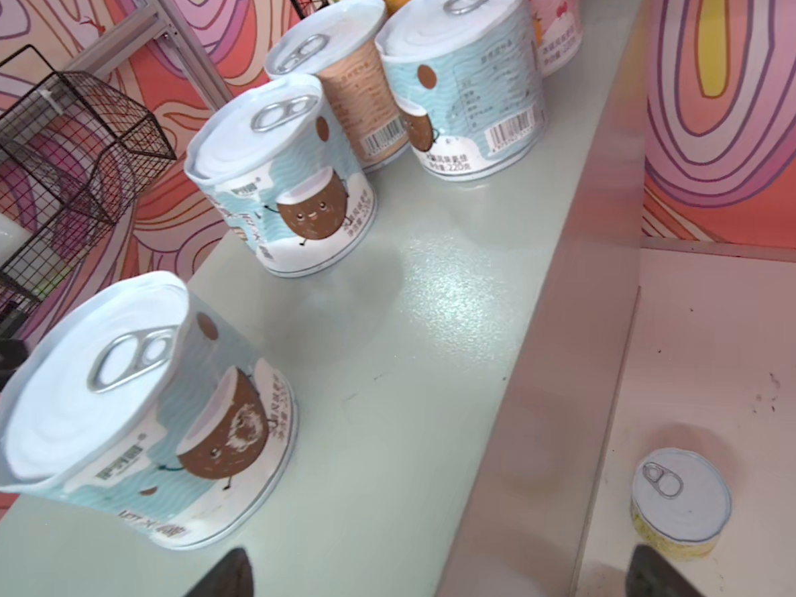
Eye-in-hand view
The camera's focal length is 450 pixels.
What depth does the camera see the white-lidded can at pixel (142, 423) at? Estimated at 12.9 cm.
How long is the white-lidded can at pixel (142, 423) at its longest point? It's 9.4 cm long.
